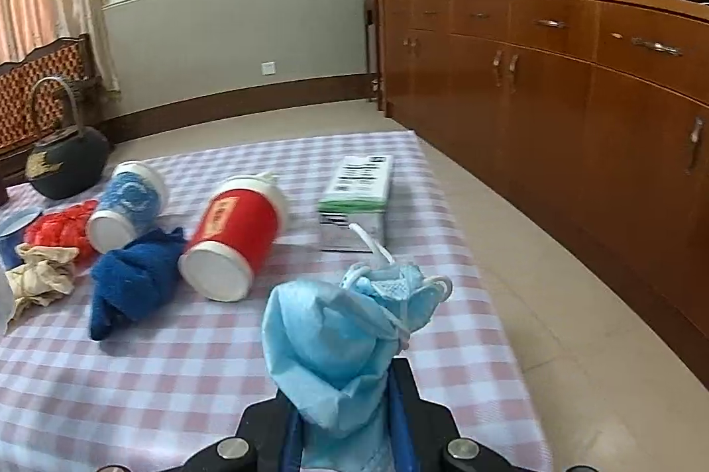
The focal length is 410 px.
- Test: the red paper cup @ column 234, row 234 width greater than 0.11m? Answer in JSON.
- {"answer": false}
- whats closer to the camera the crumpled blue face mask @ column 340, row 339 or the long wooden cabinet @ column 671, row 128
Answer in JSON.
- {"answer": "crumpled blue face mask"}
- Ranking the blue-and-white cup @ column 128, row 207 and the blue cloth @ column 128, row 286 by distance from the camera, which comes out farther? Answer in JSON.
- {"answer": "blue-and-white cup"}
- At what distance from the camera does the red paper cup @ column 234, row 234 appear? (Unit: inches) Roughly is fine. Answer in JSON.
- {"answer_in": 11}
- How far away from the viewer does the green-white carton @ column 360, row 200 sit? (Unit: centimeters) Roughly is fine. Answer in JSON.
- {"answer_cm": 32}
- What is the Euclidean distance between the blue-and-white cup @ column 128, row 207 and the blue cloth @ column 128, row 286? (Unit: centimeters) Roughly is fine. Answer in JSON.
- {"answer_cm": 12}
